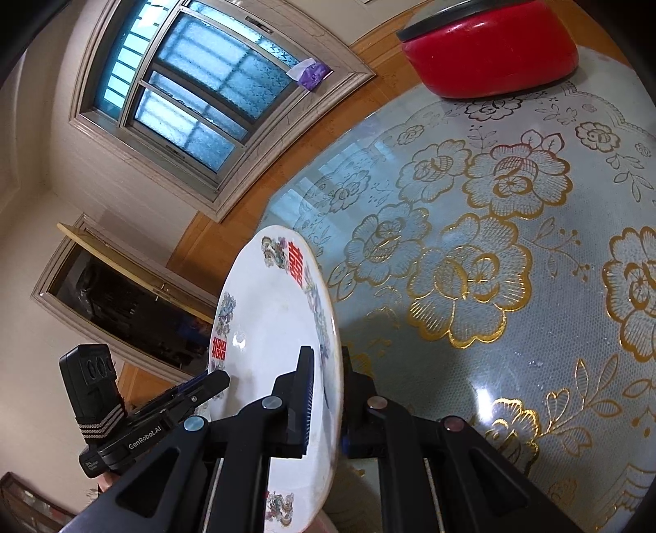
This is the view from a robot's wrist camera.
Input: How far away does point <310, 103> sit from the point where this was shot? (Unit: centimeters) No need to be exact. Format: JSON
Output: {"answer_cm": 94}
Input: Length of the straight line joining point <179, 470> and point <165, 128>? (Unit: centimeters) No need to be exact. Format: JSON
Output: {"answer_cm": 187}
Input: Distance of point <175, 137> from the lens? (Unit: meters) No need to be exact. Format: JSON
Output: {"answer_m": 1.26}
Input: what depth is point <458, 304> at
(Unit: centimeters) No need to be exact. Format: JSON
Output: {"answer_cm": 15}
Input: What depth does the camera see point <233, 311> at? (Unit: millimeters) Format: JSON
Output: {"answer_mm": 200}
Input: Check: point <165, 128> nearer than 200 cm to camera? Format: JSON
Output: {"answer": true}
